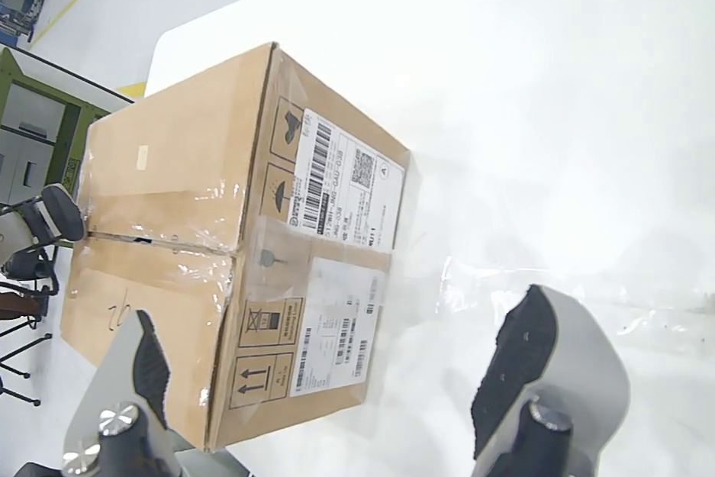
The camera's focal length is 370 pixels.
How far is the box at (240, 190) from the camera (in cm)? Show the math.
True span: about 23.0 cm
Edges: (195, 445), (266, 46)
Span in pixels = sqrt((266 - 195)^2 + (445 - 46)^2) = 405 px
Distance = focal length * true span / span in pixels = 370 * 23.0 / 405 = 21.0 cm
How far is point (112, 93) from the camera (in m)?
1.749
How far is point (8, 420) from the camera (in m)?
3.279
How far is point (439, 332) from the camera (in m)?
0.297
